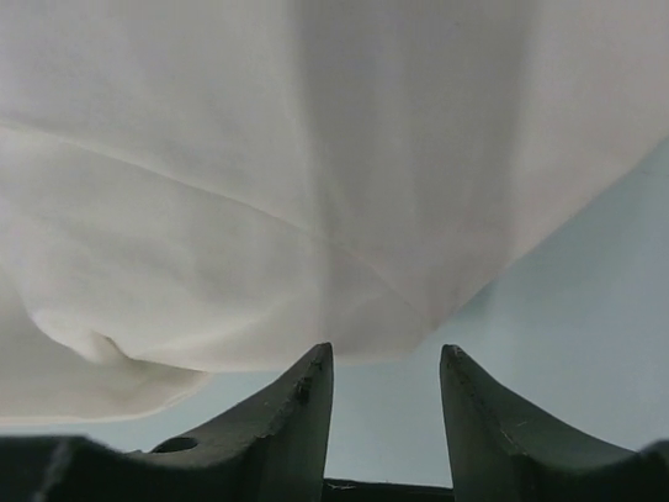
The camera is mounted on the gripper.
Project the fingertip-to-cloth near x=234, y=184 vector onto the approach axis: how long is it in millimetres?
31 mm
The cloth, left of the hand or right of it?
left
